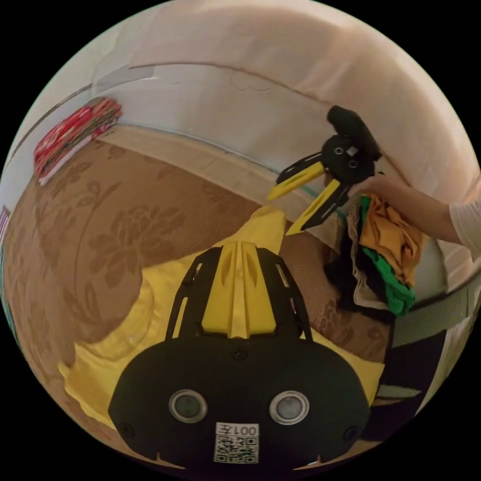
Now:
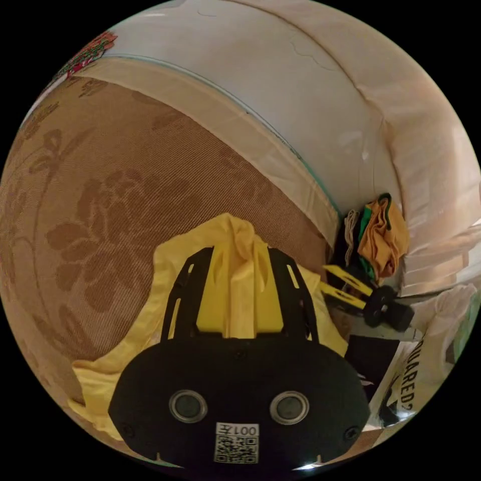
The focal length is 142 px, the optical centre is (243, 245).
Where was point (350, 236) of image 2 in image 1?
[354, 231]
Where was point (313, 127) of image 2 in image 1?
[279, 142]
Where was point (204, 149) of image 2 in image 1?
[189, 186]
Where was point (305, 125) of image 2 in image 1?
[273, 144]
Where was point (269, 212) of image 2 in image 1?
[242, 221]
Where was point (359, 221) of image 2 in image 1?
[361, 213]
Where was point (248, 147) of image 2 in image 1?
[224, 177]
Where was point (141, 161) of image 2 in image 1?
[149, 199]
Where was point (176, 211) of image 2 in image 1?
[167, 226]
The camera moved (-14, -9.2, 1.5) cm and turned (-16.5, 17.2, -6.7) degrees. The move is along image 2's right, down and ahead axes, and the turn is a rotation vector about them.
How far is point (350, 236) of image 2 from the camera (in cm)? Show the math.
In image 1: (354, 231)
Lens distortion: too large to triangulate
Estimated depth ≈ 41.8 cm
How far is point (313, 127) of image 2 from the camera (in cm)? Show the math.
In image 1: (279, 142)
Lens distortion: too large to triangulate
Estimated depth ≈ 28.6 cm
